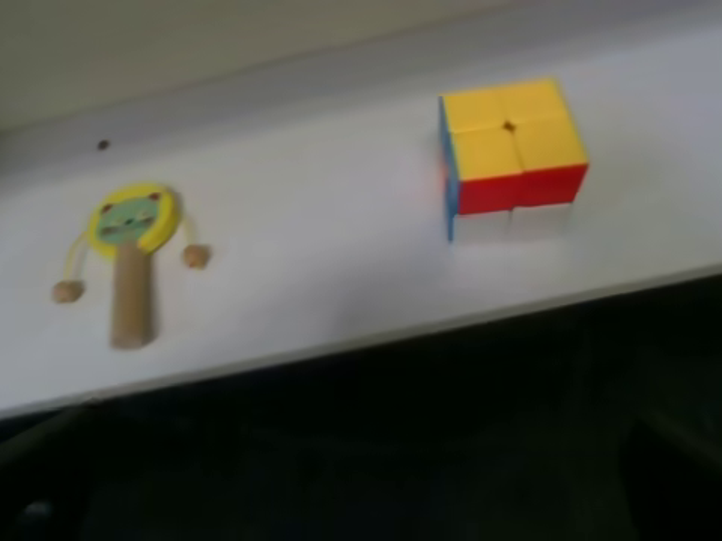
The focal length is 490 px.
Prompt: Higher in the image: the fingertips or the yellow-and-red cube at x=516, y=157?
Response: The yellow-and-red cube at x=516, y=157.

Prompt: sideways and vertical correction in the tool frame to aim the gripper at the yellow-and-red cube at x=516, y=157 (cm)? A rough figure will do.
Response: 7 right and 2 up

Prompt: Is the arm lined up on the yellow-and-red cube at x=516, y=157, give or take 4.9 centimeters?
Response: No.

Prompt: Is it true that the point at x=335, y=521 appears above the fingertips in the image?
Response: No.

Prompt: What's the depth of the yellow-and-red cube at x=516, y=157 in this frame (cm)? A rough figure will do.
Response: 20

